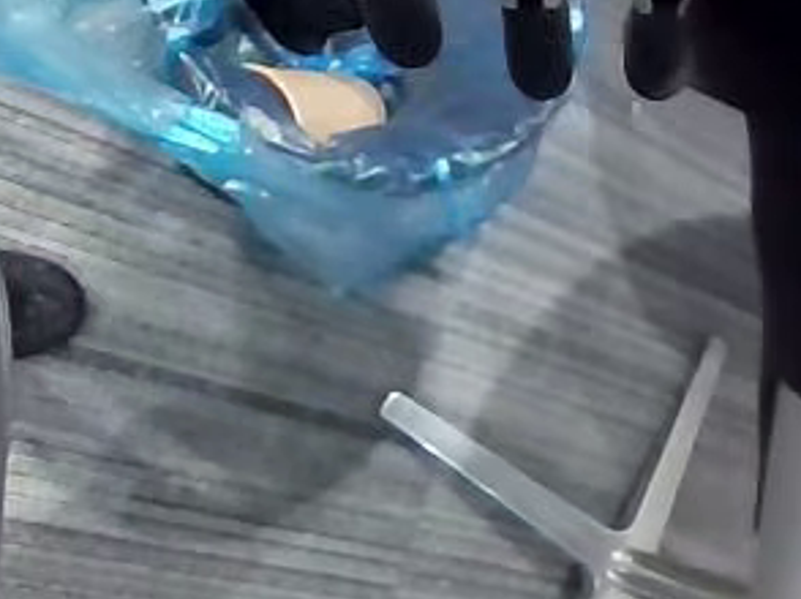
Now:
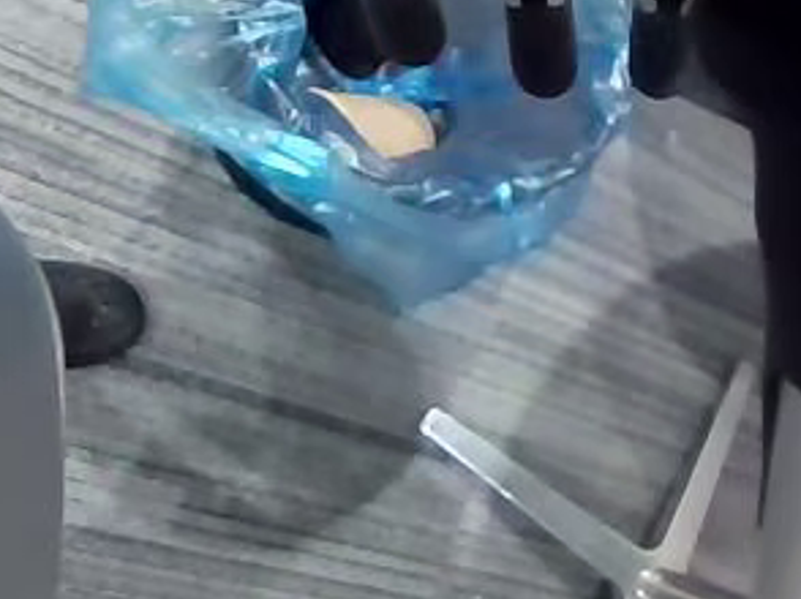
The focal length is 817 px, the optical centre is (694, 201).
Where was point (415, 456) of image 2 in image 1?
[376, 441]
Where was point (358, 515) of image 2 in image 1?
[318, 503]
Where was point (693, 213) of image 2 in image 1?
[659, 188]
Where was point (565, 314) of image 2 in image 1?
[530, 293]
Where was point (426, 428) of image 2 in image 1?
[386, 413]
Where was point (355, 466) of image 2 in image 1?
[313, 453]
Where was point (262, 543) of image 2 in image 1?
[219, 533]
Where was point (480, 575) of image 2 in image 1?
[446, 560]
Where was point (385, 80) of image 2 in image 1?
[333, 55]
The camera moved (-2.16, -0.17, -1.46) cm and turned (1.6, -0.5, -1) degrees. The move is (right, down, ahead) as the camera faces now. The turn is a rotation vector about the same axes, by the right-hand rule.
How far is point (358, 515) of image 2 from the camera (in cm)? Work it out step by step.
In image 1: (318, 503)
Lens distortion: small
Without the rotation = (318, 503) rotated by (-1.6, 0.5, 1) degrees = (317, 521)
Shift in x = 317 - 358 = -41 px
Pixels from centre = 317 - 694 = -377 px
Depth = (focal length * move right - pixels from centre * move ahead) / shift = (817 * (-2.16) - (-377) * (-1.46)) / (-41) = (-1764.72 - 550.42) / (-41) = -2315.14 / (-41) = 56.5 cm
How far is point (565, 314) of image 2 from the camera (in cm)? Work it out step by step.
In image 1: (530, 293)
Lens distortion: small
Without the rotation = (530, 293) rotated by (-1.6, 0.5, 1) degrees = (535, 313)
Shift in x = 535 - 565 = -30 px
Pixels from centre = 535 - 694 = -159 px
Depth = (focal length * move right - pixels from centre * move ahead) / shift = (817 * (-2.16) - (-159) * (-1.46)) / (-30) = (-1764.72 - 232.14) / (-30) = -1996.86 / (-30) = 66.6 cm
